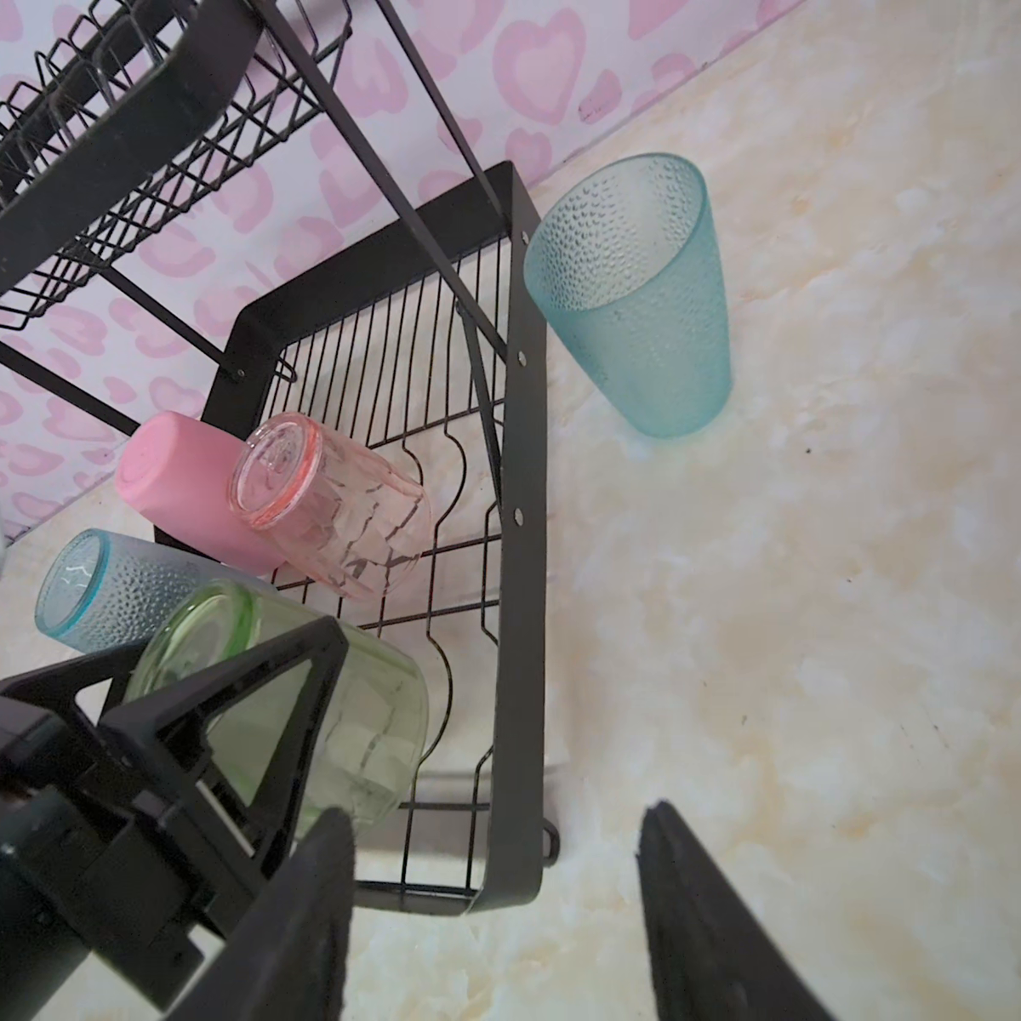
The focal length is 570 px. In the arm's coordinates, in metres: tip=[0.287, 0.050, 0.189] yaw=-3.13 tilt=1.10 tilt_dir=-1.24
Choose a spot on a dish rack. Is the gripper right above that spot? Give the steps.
Dish rack: pixel (401, 342)
Spot straight below the gripper: (720, 860)
Offset right in the image: about -0.183 m
Offset up in the image: about 0.357 m
Image right, in the arm's axes = (cos(yaw), sin(yaw)) = (cos(-3.13), sin(-3.13)) = (-1.000, -0.012)
Image up, in the arm's axes = (-sin(yaw), cos(yaw)) = (0.012, -1.000)
Move = offset right * image right + offset up * image up = -0.183 * (-1.000, -0.012) + 0.357 * (0.012, -1.000) = (0.187, -0.355) m
Goal = tip + move = (0.287, 0.050) + (0.187, -0.355) = (0.474, -0.305) m
Distance to move = sqrt(0.187^2 + (-0.355)^2) = 0.401 m
Lined up (within 0.02 m)? 0.401 >= 0.02, so no
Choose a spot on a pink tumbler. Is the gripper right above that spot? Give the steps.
Pink tumbler: pixel (179, 459)
Spot straight below the gripper: (720, 860)
Offset right in the image: about -0.244 m
Offset up in the image: about 0.198 m
Image right, in the arm's axes = (cos(yaw), sin(yaw)) = (cos(-3.13), sin(-3.13)) = (-1.000, -0.012)
Image up, in the arm's axes = (-sin(yaw), cos(yaw)) = (0.012, -1.000)
Move = offset right * image right + offset up * image up = -0.244 * (-1.000, -0.012) + 0.198 * (0.012, -1.000) = (0.246, -0.195) m
Goal = tip + move = (0.287, 0.050) + (0.246, -0.195) = (0.533, -0.145) m
Distance to move = sqrt(0.246^2 + (-0.195)^2) = 0.314 m
Lined up (within 0.02 m)? 0.314 >= 0.02, so no
